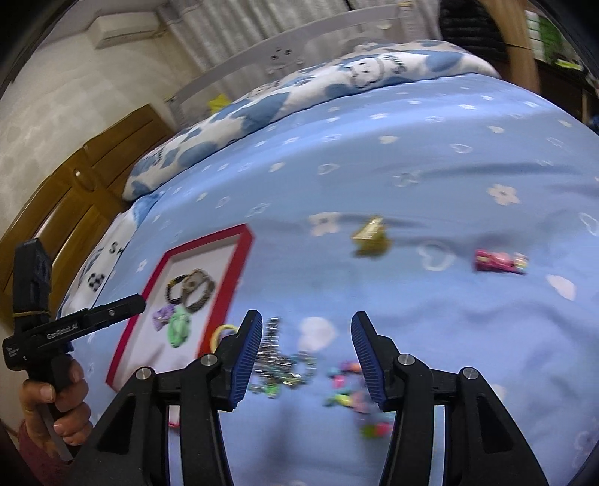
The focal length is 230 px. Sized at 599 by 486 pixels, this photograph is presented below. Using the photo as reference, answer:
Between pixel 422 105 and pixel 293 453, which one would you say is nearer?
pixel 293 453

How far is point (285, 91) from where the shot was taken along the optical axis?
772 mm

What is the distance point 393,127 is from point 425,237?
1.073ft

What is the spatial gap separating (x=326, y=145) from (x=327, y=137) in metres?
0.056

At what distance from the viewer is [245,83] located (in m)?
1.197

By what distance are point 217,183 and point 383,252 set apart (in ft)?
1.700

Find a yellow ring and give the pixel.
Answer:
(221, 335)

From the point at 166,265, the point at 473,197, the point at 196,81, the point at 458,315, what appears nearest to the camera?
the point at 458,315

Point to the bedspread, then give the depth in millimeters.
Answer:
(412,168), 294 millimeters

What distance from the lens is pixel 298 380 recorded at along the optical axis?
172mm

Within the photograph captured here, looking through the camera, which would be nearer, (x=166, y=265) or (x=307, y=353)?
(x=307, y=353)

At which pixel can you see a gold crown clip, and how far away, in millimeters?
[371, 236], 221 millimeters

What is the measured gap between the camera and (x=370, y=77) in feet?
2.185

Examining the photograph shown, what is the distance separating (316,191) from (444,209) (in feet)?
0.636

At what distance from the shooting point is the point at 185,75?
1.539 meters

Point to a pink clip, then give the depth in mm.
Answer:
(500, 262), 150 mm

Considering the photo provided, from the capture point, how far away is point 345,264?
236mm

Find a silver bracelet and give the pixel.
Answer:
(275, 359)

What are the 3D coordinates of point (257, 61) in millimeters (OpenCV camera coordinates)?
(-298, -1262, 1065)

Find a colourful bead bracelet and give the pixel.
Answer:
(346, 389)

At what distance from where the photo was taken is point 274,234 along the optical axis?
0.320 meters

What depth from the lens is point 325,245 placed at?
0.877 feet

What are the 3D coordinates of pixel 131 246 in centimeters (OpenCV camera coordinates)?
(-60.5, -3.6, 64.4)
